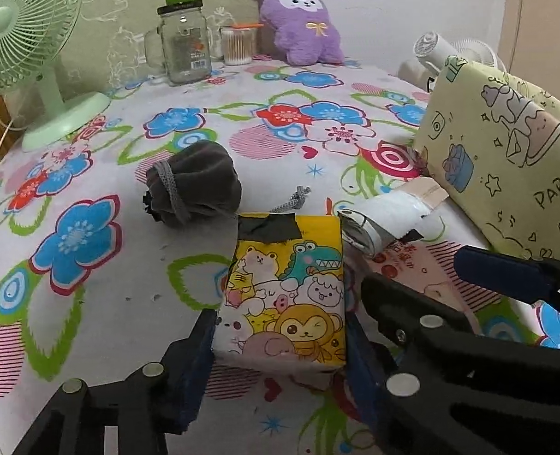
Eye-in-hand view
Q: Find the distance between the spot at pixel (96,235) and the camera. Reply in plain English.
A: Its depth is about 170 mm.
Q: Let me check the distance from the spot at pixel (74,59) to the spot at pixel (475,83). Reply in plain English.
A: Estimated: 616 mm.
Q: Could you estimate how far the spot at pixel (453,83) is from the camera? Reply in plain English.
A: Around 150 mm.
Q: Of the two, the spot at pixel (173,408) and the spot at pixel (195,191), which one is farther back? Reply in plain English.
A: It would be the spot at pixel (195,191).
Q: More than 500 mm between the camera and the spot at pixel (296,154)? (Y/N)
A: N.
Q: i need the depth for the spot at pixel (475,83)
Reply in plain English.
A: I'd estimate 131 mm.
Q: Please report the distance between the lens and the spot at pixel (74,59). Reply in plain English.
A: I'd estimate 368 mm.
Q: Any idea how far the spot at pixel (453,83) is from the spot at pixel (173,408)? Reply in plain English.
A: approx 227 mm
